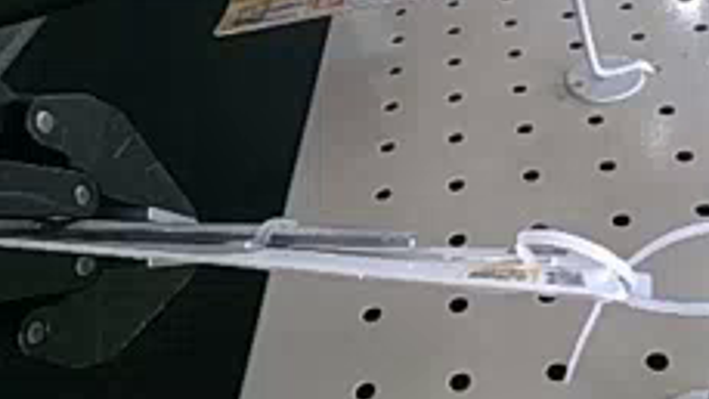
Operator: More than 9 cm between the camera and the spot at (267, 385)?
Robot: Yep.
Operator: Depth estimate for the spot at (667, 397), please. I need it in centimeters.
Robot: About 17.4 cm.
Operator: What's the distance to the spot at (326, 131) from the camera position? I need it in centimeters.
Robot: About 30.7 cm.
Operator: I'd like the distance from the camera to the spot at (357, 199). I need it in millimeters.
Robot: About 269 mm.
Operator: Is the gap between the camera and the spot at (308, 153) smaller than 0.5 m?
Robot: Yep.
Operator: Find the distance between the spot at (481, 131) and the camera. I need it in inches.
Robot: About 11.0 in.
